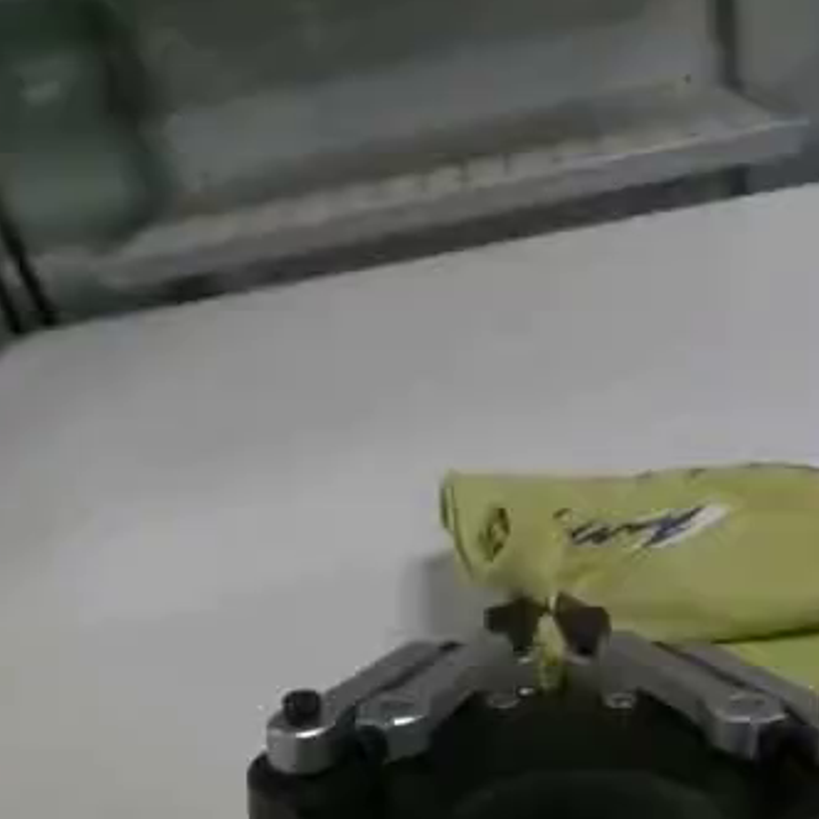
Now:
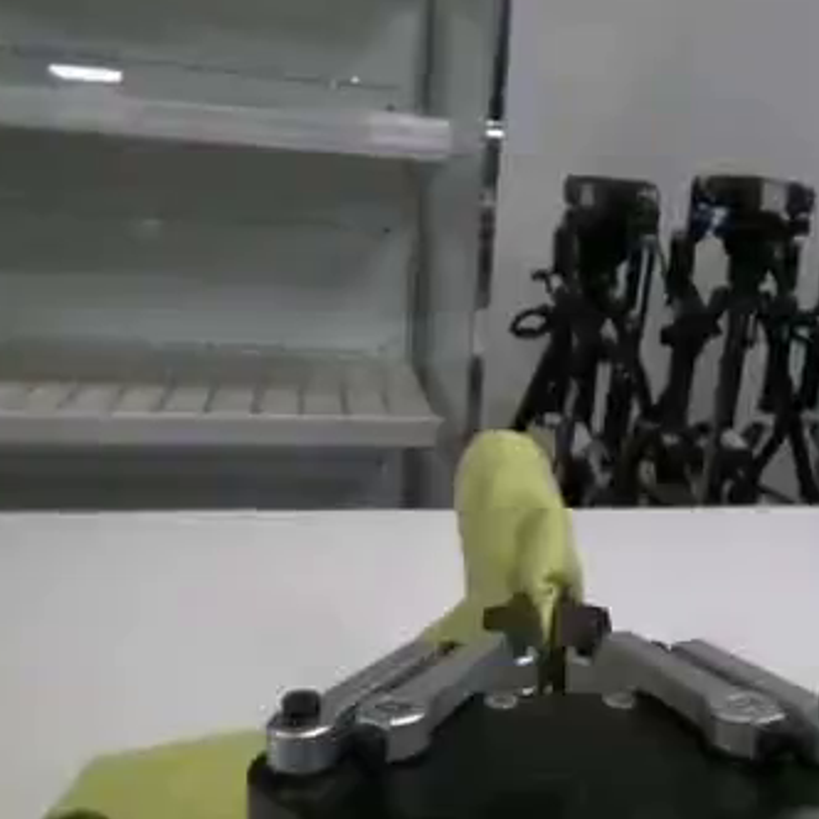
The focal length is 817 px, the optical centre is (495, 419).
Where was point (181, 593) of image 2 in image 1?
[758, 261]
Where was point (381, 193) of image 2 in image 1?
out of view
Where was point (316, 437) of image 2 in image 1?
[679, 167]
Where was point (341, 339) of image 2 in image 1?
[642, 77]
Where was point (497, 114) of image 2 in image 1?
out of view
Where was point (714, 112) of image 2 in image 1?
out of view
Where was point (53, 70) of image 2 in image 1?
out of view
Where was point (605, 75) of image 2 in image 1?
out of view
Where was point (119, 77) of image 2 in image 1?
out of view
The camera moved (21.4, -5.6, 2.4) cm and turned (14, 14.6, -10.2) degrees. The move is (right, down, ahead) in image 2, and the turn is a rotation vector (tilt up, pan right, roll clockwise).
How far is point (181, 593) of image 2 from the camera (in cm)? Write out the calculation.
In image 1: (758, 261)
Lens distortion: small
Without the rotation = (758, 261) rotated by (-14, -14.6, 10.2) degrees = (545, 493)
Disparity in x = 545 - 181 = 364 px
Pixels from centre = 545 - 495 = 50 px
Depth = (focal length · move right - pixels from centre · move ahead) / disparity = (817 · 21.4 - 50 · 2.4) / 364 = (17483.8 - 120) / 364 = 17363.8 / 364 = 47.7 cm
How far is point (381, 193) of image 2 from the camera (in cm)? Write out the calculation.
In image 1: out of view, so can't triangulate
Depth by eye ≈ 132.9 cm
